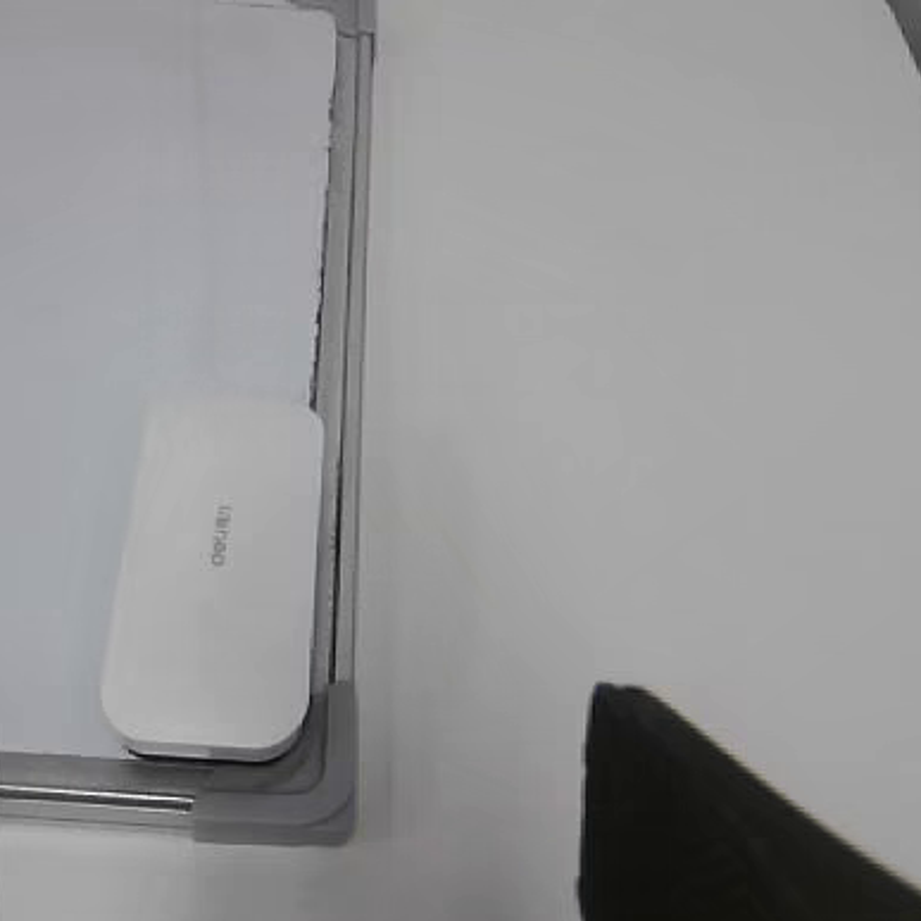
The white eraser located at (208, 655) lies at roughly fourteen inches from the camera.
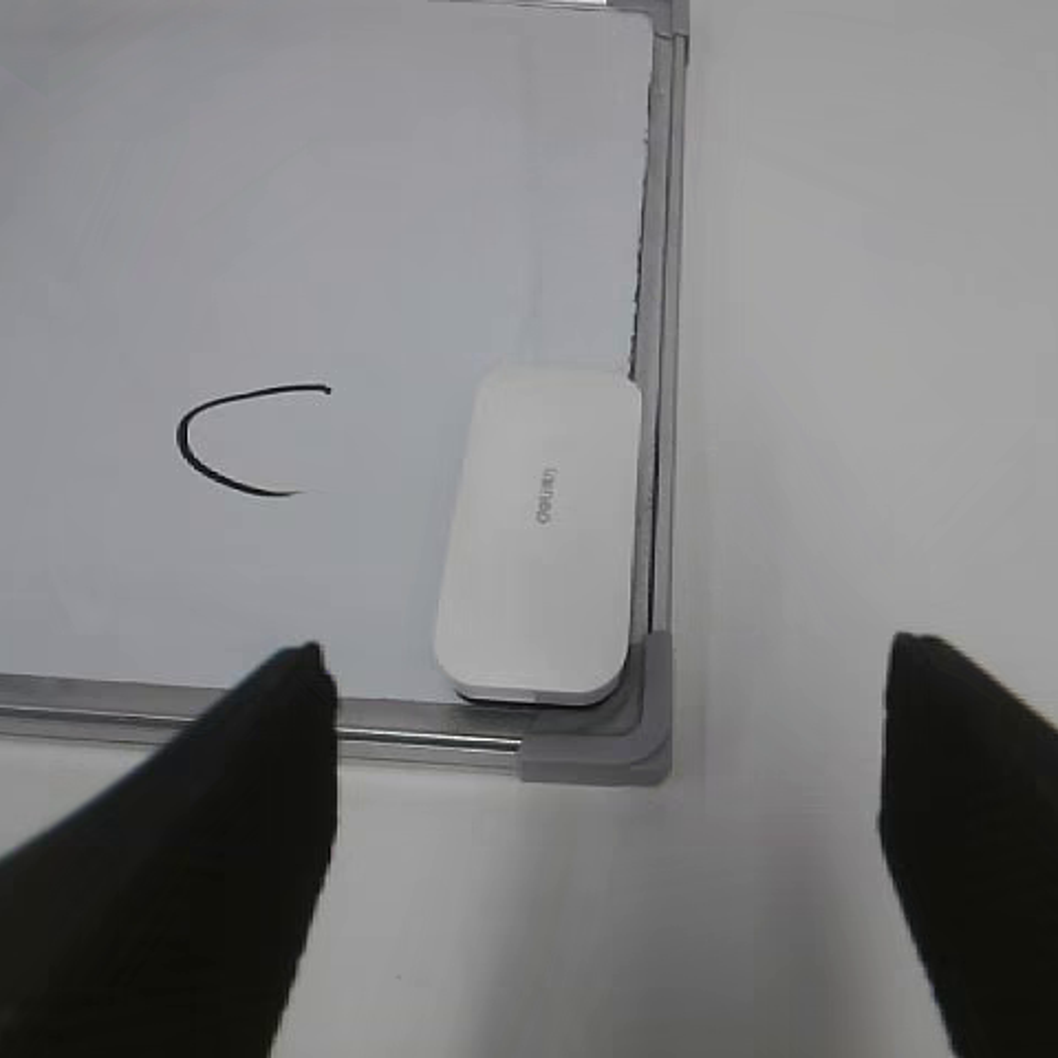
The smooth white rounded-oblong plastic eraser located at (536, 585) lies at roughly fourteen inches from the camera.
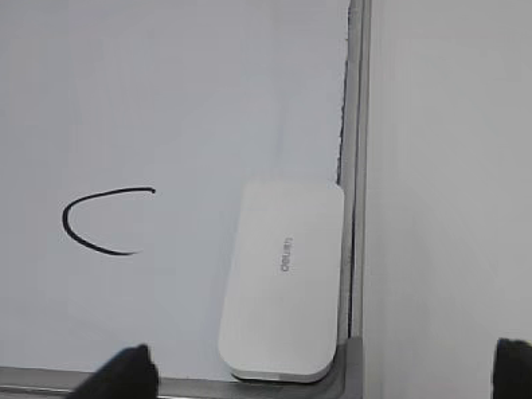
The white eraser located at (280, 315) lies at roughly fourteen inches from the camera.
